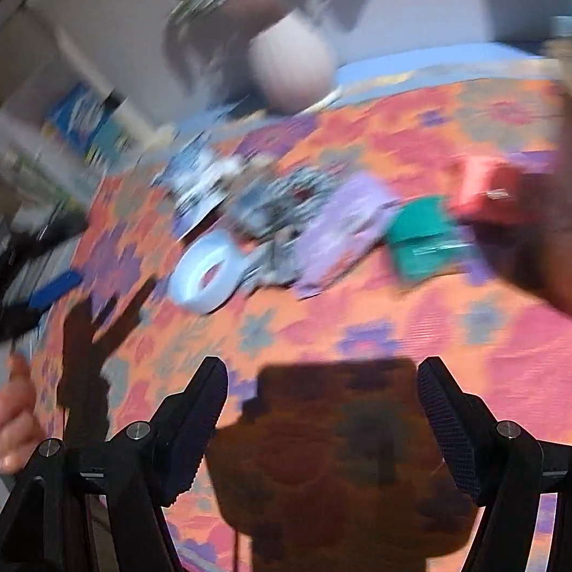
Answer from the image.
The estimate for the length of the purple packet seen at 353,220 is 89 mm.
